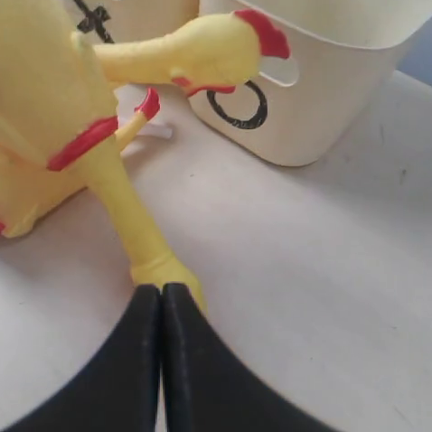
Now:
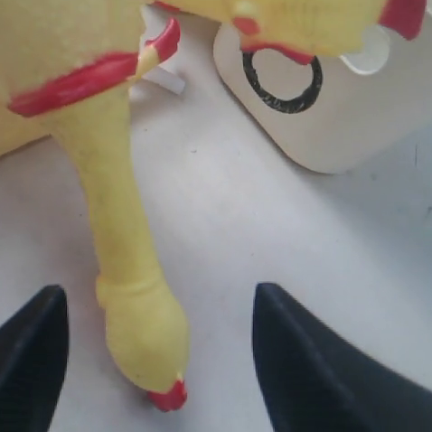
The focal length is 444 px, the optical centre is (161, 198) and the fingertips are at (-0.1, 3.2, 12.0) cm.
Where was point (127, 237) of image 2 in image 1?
[140, 230]
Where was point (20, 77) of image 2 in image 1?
[49, 147]
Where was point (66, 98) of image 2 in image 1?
[78, 153]
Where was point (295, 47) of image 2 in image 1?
[217, 85]
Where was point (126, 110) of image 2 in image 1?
[118, 151]
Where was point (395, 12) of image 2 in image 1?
[270, 45]
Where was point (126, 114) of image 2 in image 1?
[118, 153]
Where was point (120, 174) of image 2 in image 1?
[124, 190]
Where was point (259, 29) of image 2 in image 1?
[190, 81]
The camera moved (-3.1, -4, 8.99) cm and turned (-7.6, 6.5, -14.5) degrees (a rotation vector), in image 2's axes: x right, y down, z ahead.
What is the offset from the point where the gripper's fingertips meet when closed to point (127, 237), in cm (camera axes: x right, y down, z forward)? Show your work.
In image 1: (140, 230)
Lens distortion: small
Corrected for the turn = (140, 230) rotated by (7.6, -6.5, 14.5) degrees = (89, 159)
Parallax in y = 159 - 237 = -78 px
Pixels from centre = 159 - 198 = -39 px
Depth = (focal length × move down - pixels from centre × move ahead) / parallax = (444 × (-4) - (-39) × 8.99) / (-78) = (-1776 - (-350.61)) / (-78) = -1425.39 / (-78) = 18.3 cm
Right of the camera = (x - centre x) × depth / focal length = (127 - 161) × 18.3 / 444 = -1.4 cm
Down from the camera = (y - centre y) × depth / focal length = (237 - 198) × 18.3 / 444 = 1.6 cm
Offset = (right, down, depth) - fingertips = (-1.4, 1.6, 18.3) - (-0.1, 3.2, 12.0) = (-1.3, -1.6, 6.3) cm
Between the fingers? no
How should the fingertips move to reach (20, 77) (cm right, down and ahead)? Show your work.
In image 1: (49, 147)
Lens distortion: small
Corrected for the turn = (49, 147) rotated by (7.6, -6.5, 14.5) degrees = (15, 49)
Parallax in y = 49 - 77 = -28 px
Pixels from centre = 49 - 198 = -149 px
Depth = (focal length × move down - pixels from centre × move ahead) / parallax = (444 × (-4) - (-149) × 8.99) / (-28) = (-1776 - (-1339.51)) / (-28) = -436.49 / (-28) = 15.6 cm
Right of the camera = (x - centre x) × depth / focal length = (20 - 161) × 15.6 / 444 = -5.0 cm
Down from the camera = (y - centre y) × depth / focal length = (77 - 198) × 15.6 / 444 = -4.3 cm
Offset = (right, down, depth) - fingertips = (-5.0, -4.3, 15.6) - (-0.1, 3.2, 12.0) = (-4.9, -7.5, 3.6) cm
Between the fingers? no
